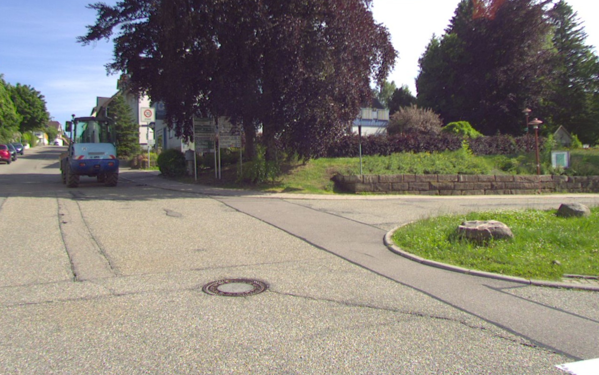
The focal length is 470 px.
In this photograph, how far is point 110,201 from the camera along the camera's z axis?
13.1m

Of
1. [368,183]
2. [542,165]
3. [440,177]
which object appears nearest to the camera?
[368,183]

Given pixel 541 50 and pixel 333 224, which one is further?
pixel 541 50

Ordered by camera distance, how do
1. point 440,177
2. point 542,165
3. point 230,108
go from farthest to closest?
point 542,165
point 440,177
point 230,108

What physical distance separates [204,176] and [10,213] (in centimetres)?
1053

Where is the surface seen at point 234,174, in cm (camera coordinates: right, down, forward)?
(-282, -57, 2057)

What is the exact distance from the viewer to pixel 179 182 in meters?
18.9

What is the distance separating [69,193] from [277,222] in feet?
27.5

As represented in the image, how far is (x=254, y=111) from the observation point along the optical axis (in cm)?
2059

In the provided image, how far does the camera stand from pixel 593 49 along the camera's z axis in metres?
66.1

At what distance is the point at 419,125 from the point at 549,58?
2854 centimetres

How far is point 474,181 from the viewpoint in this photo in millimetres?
20903

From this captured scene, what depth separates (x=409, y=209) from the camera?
39.7 feet

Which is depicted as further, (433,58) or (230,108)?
(433,58)

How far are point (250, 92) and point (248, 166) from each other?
10.5ft

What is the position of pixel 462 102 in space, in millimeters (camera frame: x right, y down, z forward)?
(21410, -10901, 61707)

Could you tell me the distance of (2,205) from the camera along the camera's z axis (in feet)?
38.8

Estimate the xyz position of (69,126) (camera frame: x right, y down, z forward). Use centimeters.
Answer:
(-888, -229, 1804)

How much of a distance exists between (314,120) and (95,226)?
1019 cm

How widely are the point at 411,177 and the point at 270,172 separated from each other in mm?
5819

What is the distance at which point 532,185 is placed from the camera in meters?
22.5

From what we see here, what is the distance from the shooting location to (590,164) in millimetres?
25866

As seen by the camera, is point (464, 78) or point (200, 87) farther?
point (464, 78)
